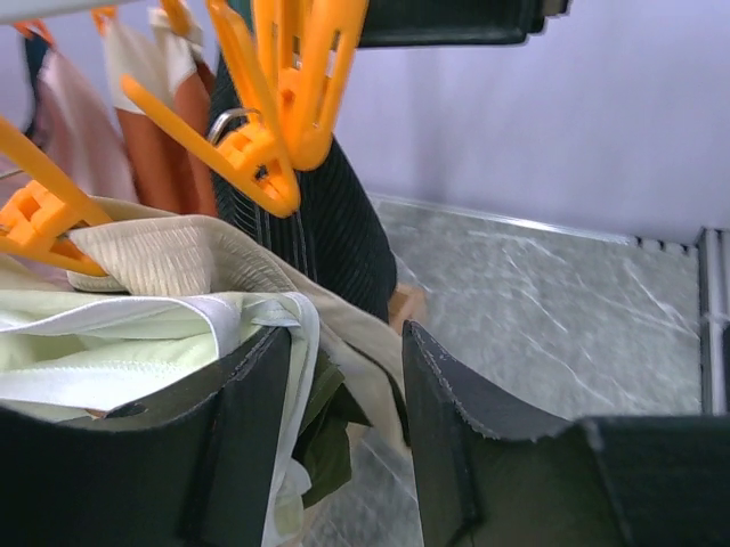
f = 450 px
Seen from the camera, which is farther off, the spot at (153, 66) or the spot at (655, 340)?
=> the spot at (655, 340)
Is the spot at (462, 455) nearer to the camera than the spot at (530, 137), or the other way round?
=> the spot at (462, 455)
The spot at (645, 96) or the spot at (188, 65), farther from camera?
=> the spot at (645, 96)
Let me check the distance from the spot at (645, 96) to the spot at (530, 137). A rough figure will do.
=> 15cm
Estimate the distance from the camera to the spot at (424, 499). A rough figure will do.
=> 10cm
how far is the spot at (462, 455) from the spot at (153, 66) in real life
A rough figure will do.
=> 40cm
